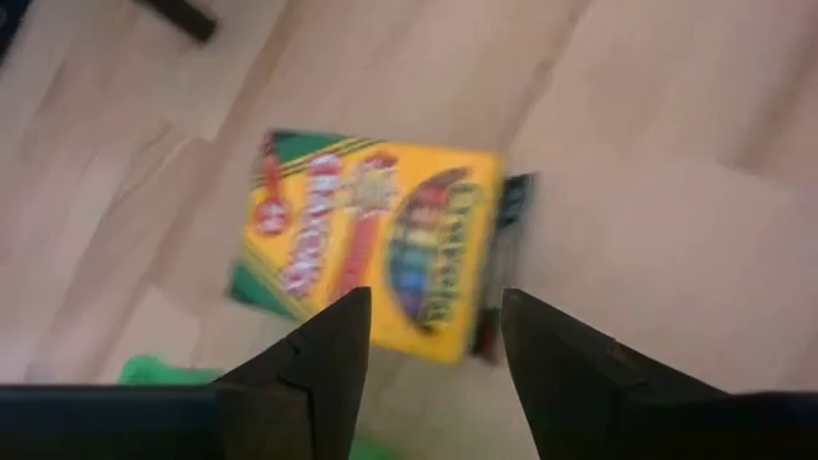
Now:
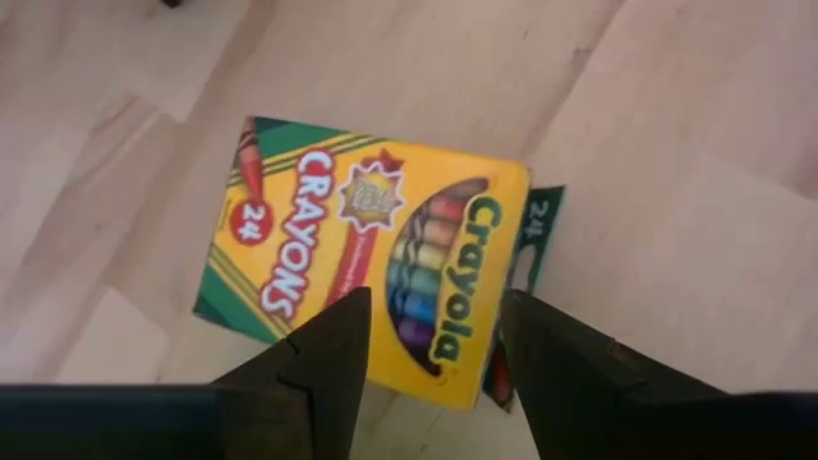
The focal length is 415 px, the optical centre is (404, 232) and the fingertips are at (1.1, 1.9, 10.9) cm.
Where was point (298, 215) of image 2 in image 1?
[312, 208]
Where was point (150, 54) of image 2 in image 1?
[180, 88]
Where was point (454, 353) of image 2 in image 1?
[445, 315]
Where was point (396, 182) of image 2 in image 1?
[392, 175]
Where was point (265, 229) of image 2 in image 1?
[285, 221]
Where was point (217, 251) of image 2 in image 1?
[246, 238]
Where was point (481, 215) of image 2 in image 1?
[461, 198]
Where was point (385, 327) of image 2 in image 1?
[385, 299]
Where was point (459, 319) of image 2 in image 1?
[449, 286]
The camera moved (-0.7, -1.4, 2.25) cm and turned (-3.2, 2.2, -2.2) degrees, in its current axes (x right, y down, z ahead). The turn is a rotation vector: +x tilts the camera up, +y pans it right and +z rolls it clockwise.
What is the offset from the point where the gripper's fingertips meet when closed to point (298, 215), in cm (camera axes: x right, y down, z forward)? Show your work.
Same point in image 1: (312, 208)
Lens distortion: small
With the camera's turn undone = (312, 208) rotated by (3.2, -2.2, 2.2) degrees = (296, 180)
Disparity in y = 180 - 215 = -35 px
Pixels from centre = 180 - 232 = -52 px
Depth = (focal length * move down - pixels from centre * move ahead) / disparity = (415 * (-1.4) - (-52) * 2.25) / (-35) = (-581 - (-117)) / (-35) = -464 / (-35) = 13.3 cm
Right of the camera = (x - centre x) * depth / focal length = (298 - 404) * 13.3 / 415 = -3.4 cm
Down from the camera = (y - centre y) * depth / focal length = (215 - 232) * 13.3 / 415 = -0.5 cm
From the fingertips = (right, down, depth) - fingertips = (-3.4, -0.5, 13.3) - (1.1, 1.9, 10.9) = (-4.5, -2.4, 2.4) cm
Between the fingers? no
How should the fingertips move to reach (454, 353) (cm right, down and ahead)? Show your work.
Same point in image 1: (445, 315)
Lens distortion: small
With the camera's turn undone = (445, 315) rotated by (3.2, -2.2, 2.2) degrees = (426, 292)
Disparity in y = 292 - 353 = -61 px
Pixels from centre = 292 - 232 = 60 px
Depth = (focal length * move down - pixels from centre * move ahead) / disparity = (415 * (-1.4) - 60 * 2.25) / (-61) = (-581 - 135) / (-61) = -716 / (-61) = 11.7 cm
Right of the camera = (x - centre x) * depth / focal length = (454 - 404) * 11.7 / 415 = 1.4 cm
Down from the camera = (y - centre y) * depth / focal length = (353 - 232) * 11.7 / 415 = 3.4 cm
From the fingertips = (right, down, depth) - fingertips = (1.4, 3.4, 11.7) - (1.1, 1.9, 10.9) = (0.3, 1.5, 0.8) cm
Between the fingers? maybe
